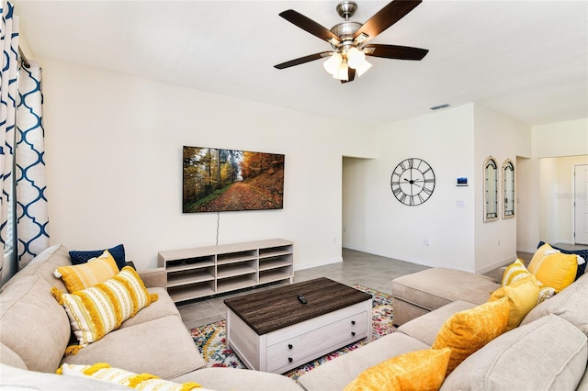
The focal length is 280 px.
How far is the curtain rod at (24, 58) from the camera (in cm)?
233.6
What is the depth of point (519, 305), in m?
1.468
